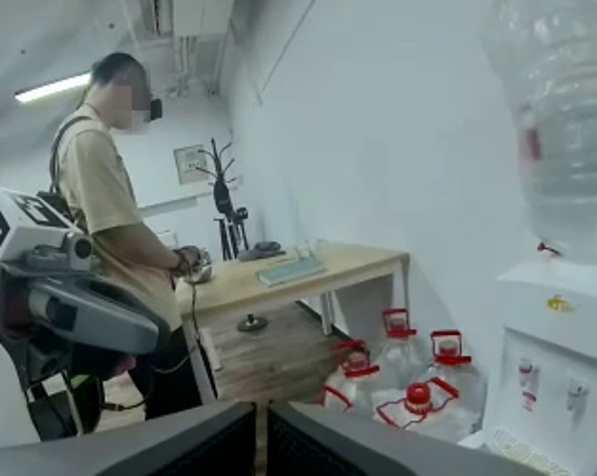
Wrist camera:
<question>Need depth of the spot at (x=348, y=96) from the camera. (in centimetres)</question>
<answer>140.6</answer>
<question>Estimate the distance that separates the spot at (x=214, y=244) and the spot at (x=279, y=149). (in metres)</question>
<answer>2.191</answer>
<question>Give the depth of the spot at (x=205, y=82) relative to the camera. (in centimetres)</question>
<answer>409.0</answer>
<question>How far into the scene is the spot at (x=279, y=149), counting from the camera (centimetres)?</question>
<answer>248.0</answer>
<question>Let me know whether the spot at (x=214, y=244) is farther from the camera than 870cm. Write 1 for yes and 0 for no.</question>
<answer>0</answer>
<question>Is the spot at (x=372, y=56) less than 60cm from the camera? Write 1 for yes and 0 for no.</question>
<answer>0</answer>
